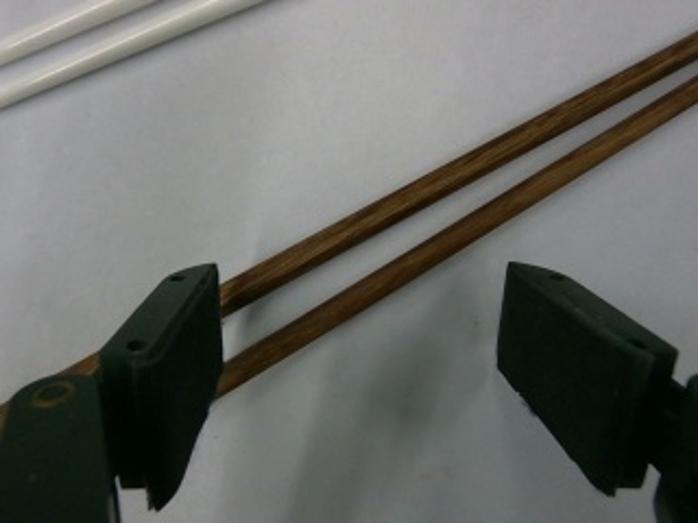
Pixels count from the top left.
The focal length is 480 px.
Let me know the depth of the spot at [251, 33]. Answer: About 11.6 cm.
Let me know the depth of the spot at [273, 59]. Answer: About 11.6 cm.
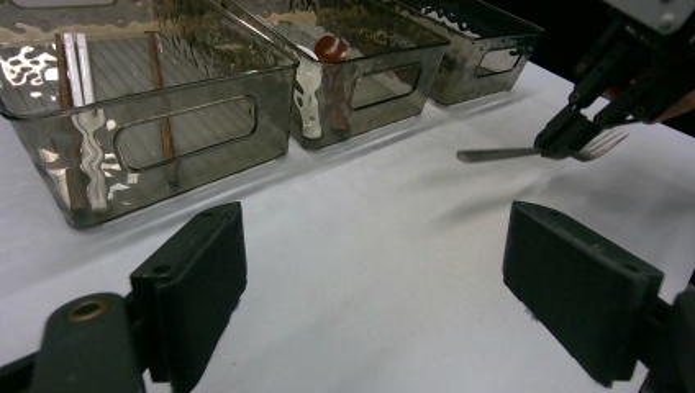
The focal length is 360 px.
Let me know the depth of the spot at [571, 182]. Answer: About 33.5 cm.
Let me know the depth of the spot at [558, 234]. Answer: About 7.9 cm.
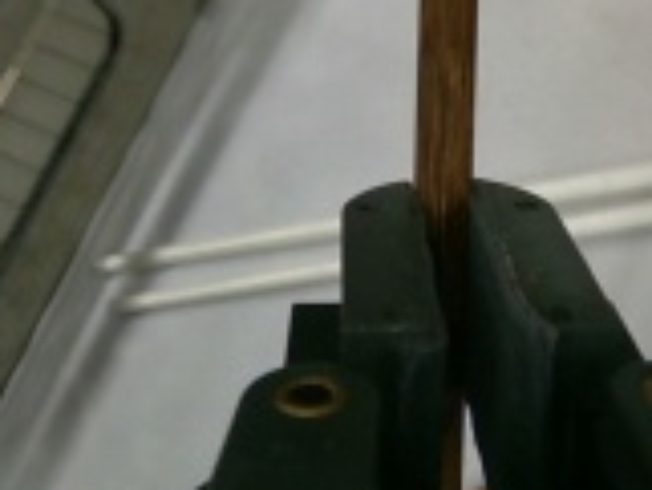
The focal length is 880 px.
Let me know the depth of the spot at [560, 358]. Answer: About 7.4 cm.
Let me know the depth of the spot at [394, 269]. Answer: About 8.2 cm.
